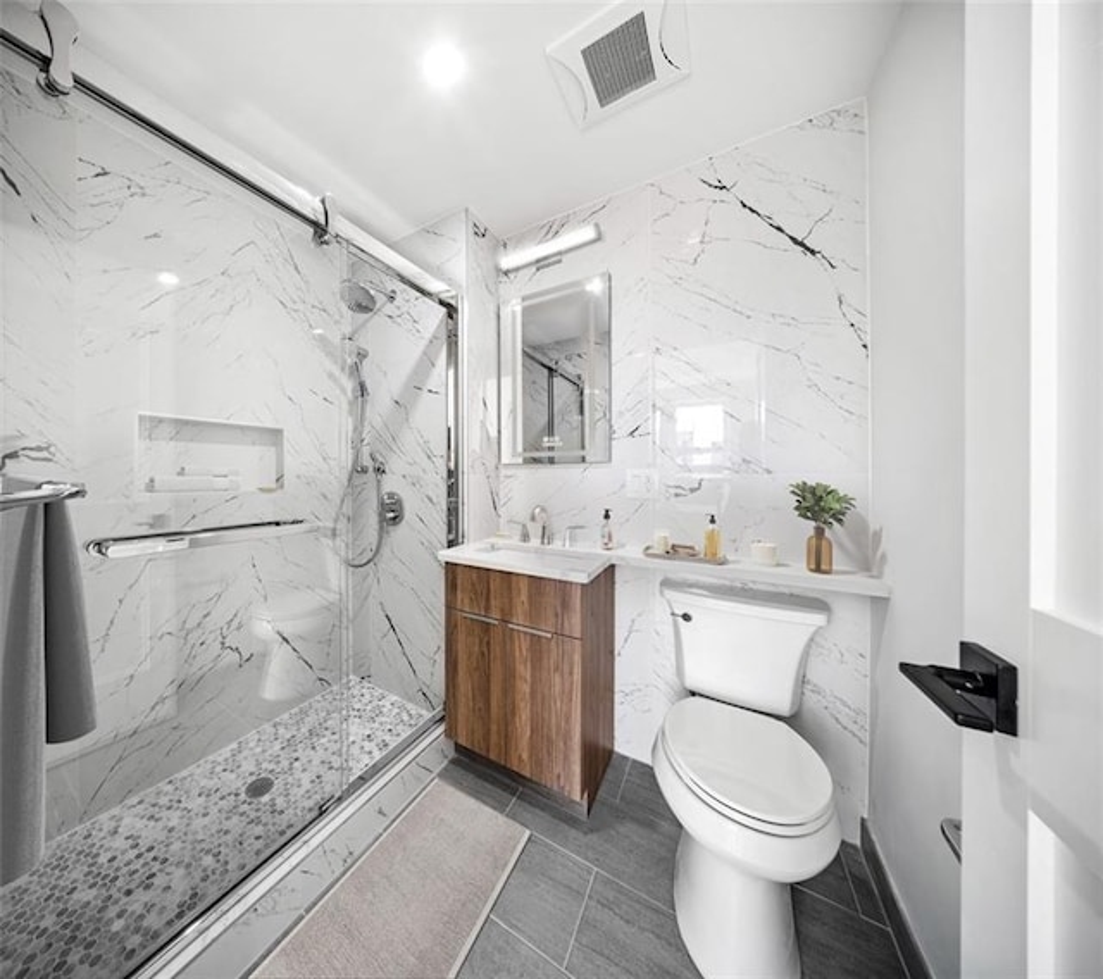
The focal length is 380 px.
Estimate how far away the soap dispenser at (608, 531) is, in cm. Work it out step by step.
Edge pixels: (607, 508), (607, 550)
Physical span: about 16.7 cm
Apparent span = 550 - 508 = 42 px
Distance = focal length * physical span / apparent span = 380 * 16.7 / 42 = 151.1 cm
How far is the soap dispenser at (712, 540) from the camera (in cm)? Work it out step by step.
Edge pixels: (713, 514), (711, 561)
Physical span: about 16.2 cm
Apparent span = sqrt((713 - 711)^2 + (561 - 514)^2) = 47 px
Distance = focal length * physical span / apparent span = 380 * 16.2 / 47 = 131.0 cm
